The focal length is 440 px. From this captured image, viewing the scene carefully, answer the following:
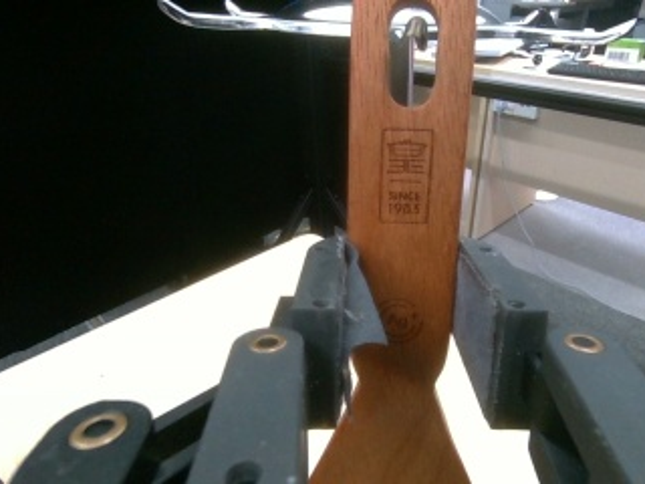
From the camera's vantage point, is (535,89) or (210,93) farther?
(210,93)

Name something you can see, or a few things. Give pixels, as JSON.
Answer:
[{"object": "hook", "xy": [414, 35]}]

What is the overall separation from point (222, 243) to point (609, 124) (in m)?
1.30

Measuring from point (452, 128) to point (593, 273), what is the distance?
1928mm

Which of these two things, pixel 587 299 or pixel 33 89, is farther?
pixel 587 299

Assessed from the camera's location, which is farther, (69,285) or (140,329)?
(69,285)

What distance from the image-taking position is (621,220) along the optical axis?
201.3cm

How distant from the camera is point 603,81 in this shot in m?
1.26

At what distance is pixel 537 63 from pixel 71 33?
147.6 cm

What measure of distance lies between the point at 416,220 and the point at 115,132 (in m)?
1.12

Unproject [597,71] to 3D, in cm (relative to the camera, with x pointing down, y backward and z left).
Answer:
(-57.6, -139.9, -92.9)

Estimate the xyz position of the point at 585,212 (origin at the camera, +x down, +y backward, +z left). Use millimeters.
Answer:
(-147, -2090, -1320)

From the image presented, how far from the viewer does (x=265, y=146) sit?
140.7 cm

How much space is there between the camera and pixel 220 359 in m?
0.54

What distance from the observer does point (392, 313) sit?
106 mm

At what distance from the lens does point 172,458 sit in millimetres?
65

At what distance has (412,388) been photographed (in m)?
0.11

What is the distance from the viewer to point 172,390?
50.8 centimetres
